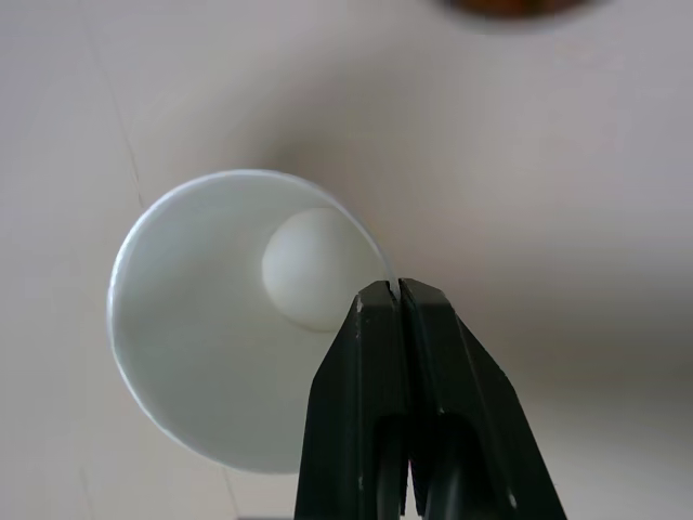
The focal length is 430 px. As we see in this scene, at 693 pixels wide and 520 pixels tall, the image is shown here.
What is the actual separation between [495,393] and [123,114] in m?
0.28

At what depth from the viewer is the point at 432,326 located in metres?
0.07

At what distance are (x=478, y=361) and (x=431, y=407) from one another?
0.01 metres

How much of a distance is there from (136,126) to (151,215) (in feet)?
0.63

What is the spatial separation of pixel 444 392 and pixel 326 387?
0.02 meters

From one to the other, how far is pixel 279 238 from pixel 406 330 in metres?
0.10

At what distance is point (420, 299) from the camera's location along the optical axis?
7.9cm

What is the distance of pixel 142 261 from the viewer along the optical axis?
0.368ft

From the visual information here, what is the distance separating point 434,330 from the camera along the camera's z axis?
71 millimetres

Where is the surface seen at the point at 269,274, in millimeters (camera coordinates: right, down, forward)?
(-30, 5, 167)

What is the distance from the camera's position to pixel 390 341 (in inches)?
2.74

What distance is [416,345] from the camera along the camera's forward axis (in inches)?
2.76

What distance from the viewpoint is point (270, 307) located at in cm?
16.6

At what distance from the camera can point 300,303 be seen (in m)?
0.17

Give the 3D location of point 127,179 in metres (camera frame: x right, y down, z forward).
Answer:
(-0.140, -0.053, 0.271)

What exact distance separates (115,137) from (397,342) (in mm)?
274

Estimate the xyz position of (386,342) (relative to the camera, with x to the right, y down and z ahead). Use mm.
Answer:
(6, 13, 69)

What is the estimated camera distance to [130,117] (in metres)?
0.27
